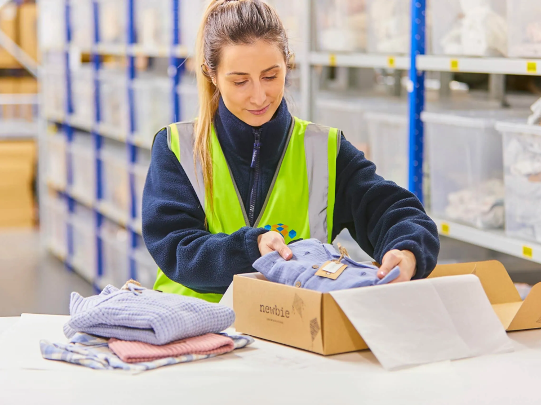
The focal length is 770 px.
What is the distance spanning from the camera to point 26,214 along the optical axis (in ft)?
25.8

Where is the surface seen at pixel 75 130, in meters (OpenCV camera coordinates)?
(-1.62, -0.60, 6.39)

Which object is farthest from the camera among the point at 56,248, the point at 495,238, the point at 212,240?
the point at 56,248

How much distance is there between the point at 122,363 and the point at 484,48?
67.0 inches

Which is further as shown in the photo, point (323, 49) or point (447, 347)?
point (323, 49)

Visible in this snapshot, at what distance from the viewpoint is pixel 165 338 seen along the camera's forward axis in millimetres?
1302

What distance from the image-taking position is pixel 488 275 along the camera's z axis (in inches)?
66.3

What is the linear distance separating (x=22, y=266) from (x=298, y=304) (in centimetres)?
515

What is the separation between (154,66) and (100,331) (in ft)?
15.1

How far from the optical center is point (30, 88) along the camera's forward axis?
10.9 m

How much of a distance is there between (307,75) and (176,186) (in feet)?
5.14

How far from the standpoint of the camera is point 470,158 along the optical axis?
2.62 meters

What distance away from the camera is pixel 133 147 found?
16.1 ft

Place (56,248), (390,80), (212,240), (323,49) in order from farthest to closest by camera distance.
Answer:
(56,248) > (390,80) > (323,49) > (212,240)

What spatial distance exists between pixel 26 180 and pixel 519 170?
6471 millimetres

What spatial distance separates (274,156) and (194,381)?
78cm

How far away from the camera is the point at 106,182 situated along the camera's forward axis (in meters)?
5.39

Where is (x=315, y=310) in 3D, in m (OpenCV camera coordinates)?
(0.08, 0.18, 1.29)

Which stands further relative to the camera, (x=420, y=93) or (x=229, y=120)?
(x=420, y=93)

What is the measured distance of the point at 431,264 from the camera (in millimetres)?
1603

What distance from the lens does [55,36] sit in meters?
6.25

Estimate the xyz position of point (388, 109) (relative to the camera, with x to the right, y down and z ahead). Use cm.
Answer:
(47, -37, 308)

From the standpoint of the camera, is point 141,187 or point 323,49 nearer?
point 323,49
